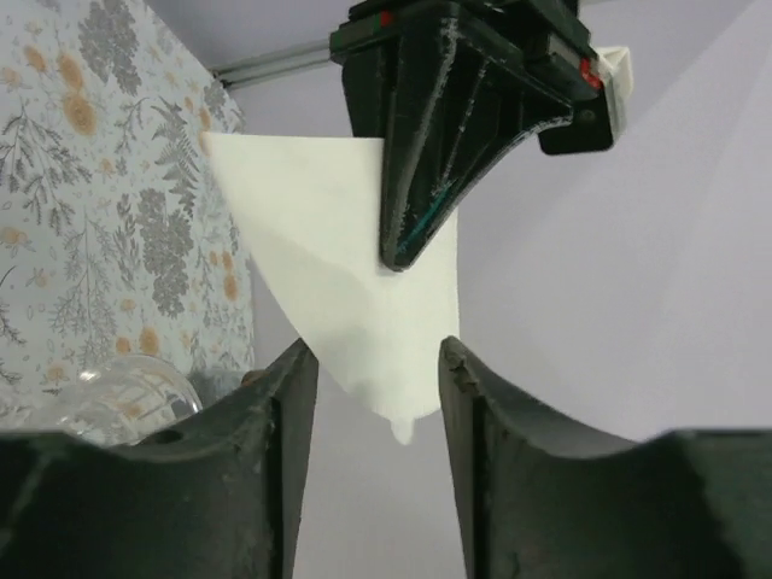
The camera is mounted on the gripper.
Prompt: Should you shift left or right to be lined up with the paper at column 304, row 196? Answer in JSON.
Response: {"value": "left"}

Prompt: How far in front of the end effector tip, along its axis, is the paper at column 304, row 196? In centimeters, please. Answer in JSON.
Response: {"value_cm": 3.0}

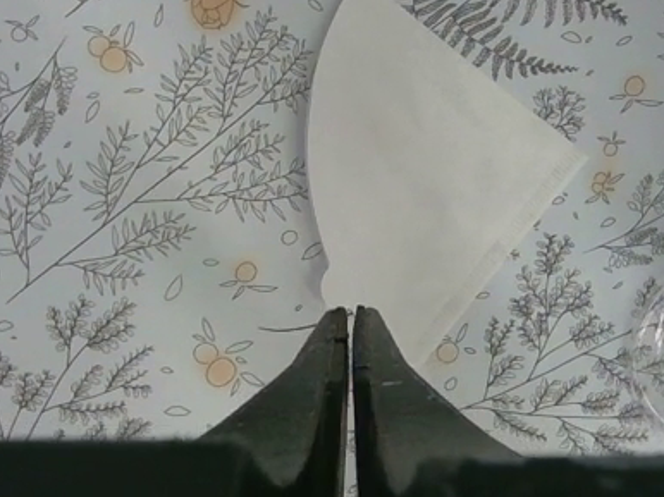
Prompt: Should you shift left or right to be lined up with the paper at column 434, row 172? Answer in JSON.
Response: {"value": "right"}

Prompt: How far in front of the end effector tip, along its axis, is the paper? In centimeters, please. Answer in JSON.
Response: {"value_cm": 11.7}

